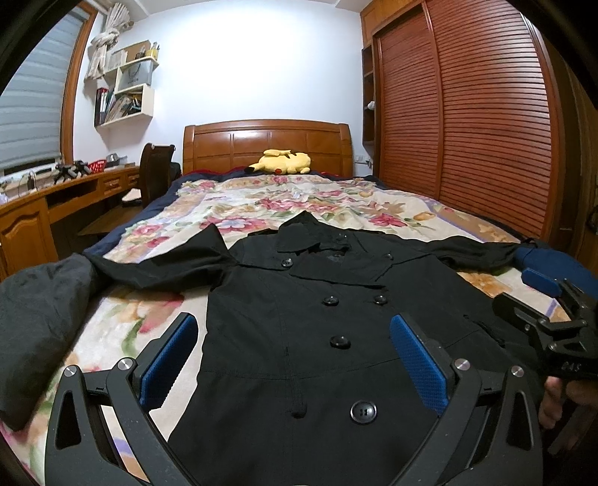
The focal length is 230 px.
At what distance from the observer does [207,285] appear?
1.219ft

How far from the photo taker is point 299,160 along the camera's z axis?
1.590 metres

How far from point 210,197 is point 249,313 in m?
0.954

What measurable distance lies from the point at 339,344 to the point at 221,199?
0.962 metres

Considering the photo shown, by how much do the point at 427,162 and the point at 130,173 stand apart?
80.87 inches

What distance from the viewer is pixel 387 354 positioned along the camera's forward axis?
0.743 ft

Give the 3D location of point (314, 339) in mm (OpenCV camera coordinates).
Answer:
(25, 105, 264)

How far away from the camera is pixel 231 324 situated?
28.3 cm

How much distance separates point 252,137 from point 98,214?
1.276 m

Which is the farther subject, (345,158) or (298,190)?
(345,158)

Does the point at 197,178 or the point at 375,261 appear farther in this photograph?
the point at 197,178

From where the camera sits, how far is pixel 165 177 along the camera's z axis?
1259mm

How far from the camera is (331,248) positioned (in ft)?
1.681

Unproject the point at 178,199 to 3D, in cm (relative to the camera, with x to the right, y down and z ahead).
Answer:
(-61.6, -28.2, 111.6)

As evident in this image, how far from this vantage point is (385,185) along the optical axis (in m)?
1.477

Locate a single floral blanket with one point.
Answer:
[262, 198]

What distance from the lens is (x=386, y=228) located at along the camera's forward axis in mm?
662

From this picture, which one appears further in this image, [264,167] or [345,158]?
[345,158]
